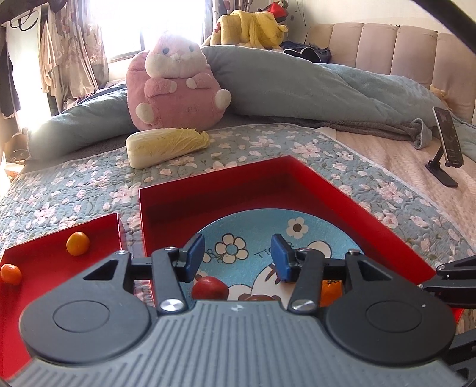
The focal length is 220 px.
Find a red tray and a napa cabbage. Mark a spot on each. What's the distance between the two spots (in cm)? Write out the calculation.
Red tray: pixel (208, 190), depth ≈ 31.4 cm
Napa cabbage: pixel (167, 146), depth ≈ 47.7 cm
Gap across the image ≈ 15.2 cm
Depth gap = 47.7 − 31.4 = 16.3 cm
Total distance = √(gap across the image² + depth gap²) = √(15.2² + 16.3²) = 22.3 cm
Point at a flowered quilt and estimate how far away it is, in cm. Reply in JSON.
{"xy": [74, 185], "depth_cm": 42.7}
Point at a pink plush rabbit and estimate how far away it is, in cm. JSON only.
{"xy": [175, 89], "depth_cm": 58.4}
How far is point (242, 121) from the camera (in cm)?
75.9
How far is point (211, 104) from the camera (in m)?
0.629
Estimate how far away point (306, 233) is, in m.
0.265
